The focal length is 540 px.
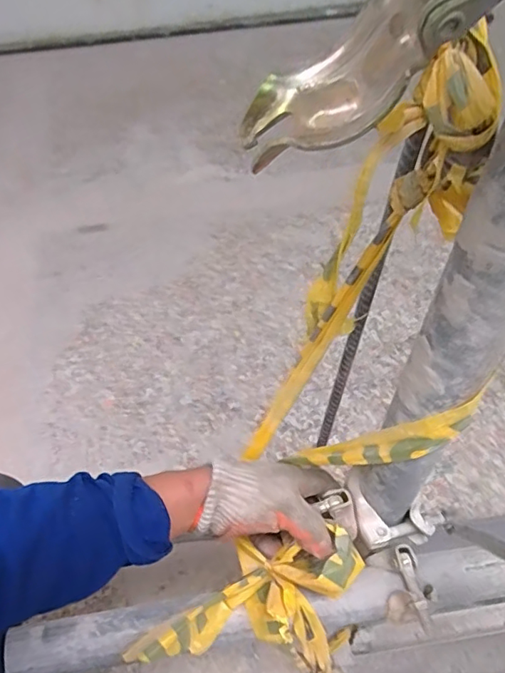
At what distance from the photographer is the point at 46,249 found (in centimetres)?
131.0

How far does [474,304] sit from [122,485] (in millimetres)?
279

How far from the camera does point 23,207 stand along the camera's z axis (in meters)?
1.421

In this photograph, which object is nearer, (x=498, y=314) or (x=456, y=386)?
(x=498, y=314)

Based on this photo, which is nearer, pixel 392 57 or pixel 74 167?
pixel 392 57

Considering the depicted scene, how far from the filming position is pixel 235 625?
44.8cm

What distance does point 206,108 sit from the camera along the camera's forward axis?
5.917ft

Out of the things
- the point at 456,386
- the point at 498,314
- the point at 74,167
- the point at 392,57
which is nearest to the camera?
the point at 392,57

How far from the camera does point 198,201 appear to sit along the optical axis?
1.429 meters

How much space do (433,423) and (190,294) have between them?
2.892 ft

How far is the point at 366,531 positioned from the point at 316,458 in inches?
3.23

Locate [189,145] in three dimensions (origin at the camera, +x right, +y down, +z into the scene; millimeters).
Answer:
(-184, -533, 1605)

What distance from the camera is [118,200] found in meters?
1.418

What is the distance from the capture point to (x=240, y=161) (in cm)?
145.6

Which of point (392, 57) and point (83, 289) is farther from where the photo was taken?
point (83, 289)

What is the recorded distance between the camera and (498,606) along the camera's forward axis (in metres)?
1.081

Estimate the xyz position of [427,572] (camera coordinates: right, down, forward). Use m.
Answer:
(0.160, 0.217, 0.491)

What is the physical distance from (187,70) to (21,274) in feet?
3.309

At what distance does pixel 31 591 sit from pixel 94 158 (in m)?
1.387

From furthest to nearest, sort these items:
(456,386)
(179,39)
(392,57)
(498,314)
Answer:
(179,39) → (456,386) → (498,314) → (392,57)

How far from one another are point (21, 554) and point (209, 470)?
16.3 cm

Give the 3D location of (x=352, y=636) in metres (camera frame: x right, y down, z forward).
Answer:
(0.193, 0.574, 0.992)

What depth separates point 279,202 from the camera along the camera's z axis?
1393mm
